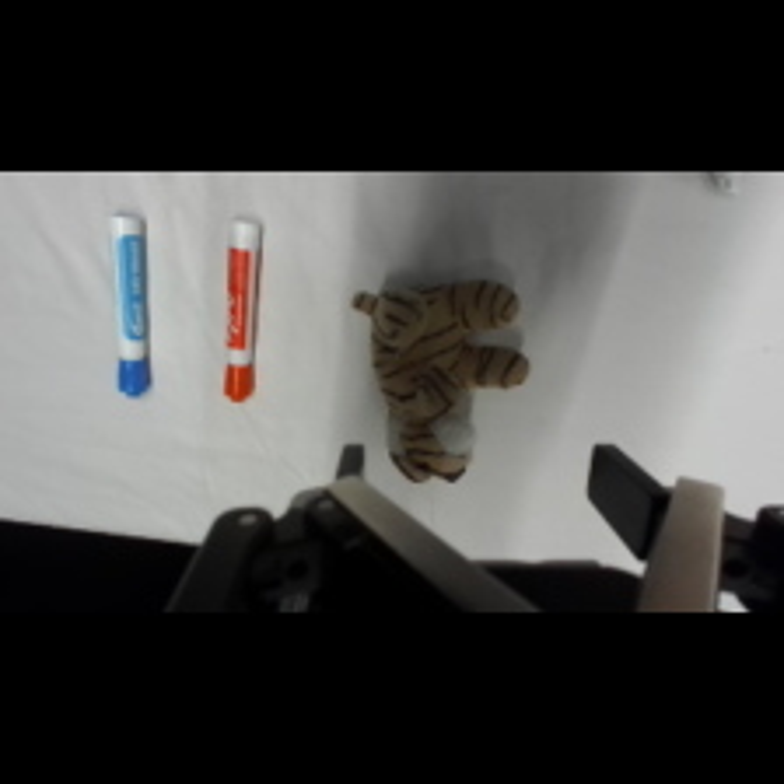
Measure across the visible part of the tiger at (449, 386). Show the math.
Real span ≈ 12.0 cm
Edges: (433, 288), (464, 471)
Apparent span = sqrt((464 - 433)^2 + (471 - 288)^2) = 186 px
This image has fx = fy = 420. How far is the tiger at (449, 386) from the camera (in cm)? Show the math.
Depth = focal length * real span / apparent span = 420 * 12.0 / 186 = 27.1 cm
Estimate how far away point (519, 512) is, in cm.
34.1
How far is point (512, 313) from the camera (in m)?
0.261
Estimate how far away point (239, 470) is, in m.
0.336
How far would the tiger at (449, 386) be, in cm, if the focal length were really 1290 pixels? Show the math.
Depth = focal length * real span / apparent span = 1290 * 12.0 / 186 = 83.2 cm
